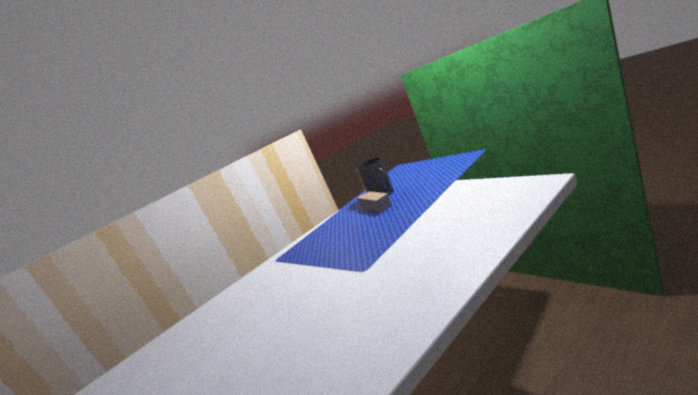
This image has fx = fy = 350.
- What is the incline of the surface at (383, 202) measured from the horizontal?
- 90°
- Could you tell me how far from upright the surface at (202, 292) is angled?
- 0°
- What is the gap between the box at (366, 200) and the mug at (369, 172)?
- 1.1 cm
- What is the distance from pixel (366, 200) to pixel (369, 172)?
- 9.7 cm
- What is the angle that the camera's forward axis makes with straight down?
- 74°
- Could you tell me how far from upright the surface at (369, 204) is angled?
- 0°
